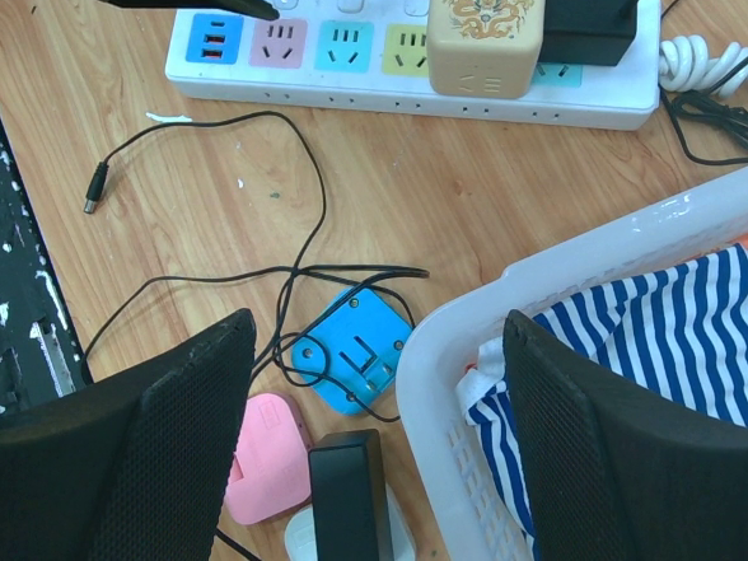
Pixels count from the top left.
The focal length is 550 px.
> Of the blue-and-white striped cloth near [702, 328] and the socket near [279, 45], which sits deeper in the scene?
socket
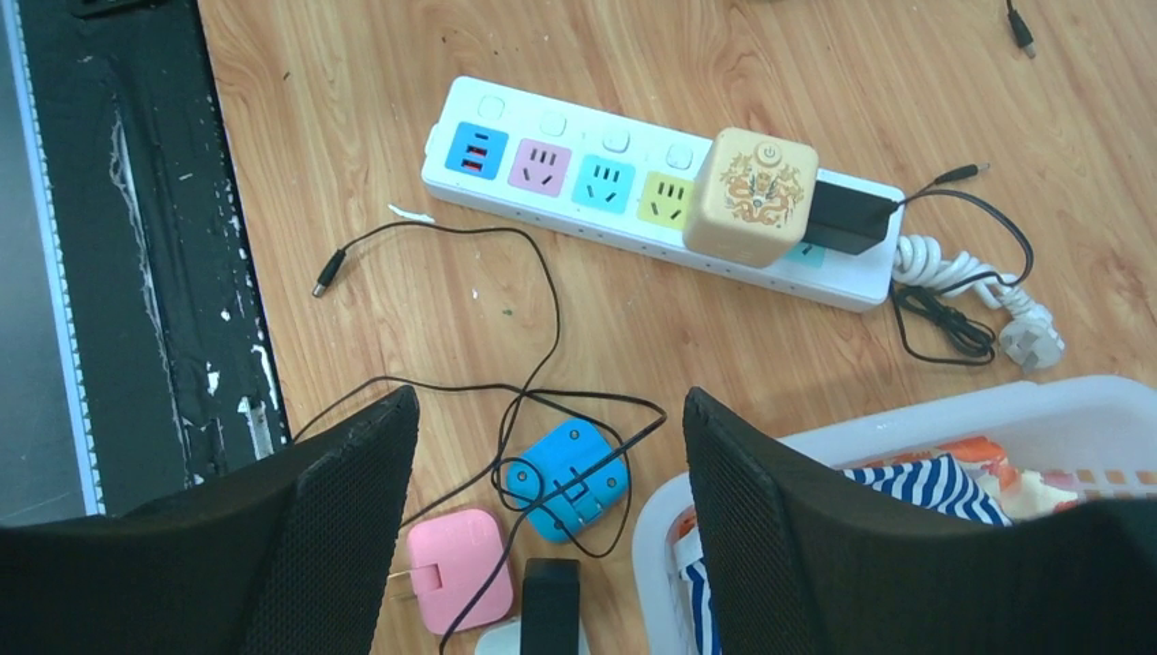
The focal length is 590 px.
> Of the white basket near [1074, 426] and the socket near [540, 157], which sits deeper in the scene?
socket
